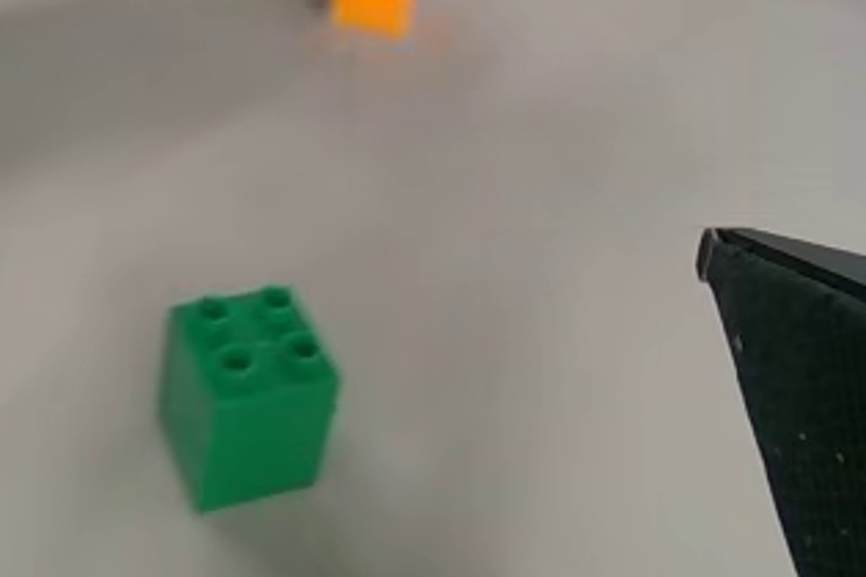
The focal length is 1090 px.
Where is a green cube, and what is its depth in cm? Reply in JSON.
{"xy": [248, 397], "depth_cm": 23.1}
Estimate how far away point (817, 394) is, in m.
0.084
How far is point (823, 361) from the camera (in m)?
0.083
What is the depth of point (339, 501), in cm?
25.6
